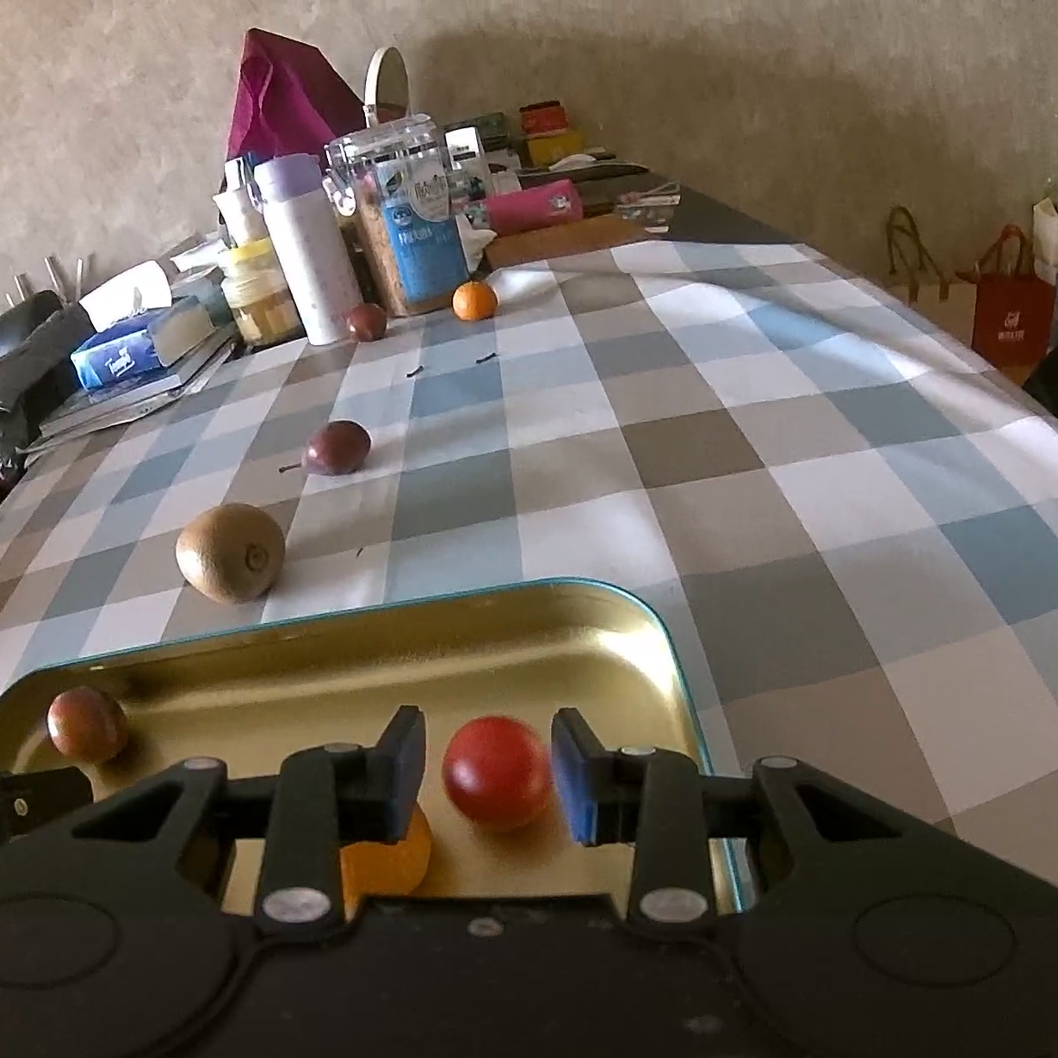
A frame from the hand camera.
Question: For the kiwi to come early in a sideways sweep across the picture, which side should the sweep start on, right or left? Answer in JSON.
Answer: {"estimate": "left"}

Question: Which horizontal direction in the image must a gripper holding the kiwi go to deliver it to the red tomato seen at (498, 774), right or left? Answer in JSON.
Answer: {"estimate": "right"}

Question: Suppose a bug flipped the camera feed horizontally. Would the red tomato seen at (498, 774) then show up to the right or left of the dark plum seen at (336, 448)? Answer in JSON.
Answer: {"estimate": "left"}

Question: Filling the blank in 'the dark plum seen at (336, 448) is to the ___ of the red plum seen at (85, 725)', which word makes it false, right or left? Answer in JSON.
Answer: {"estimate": "left"}

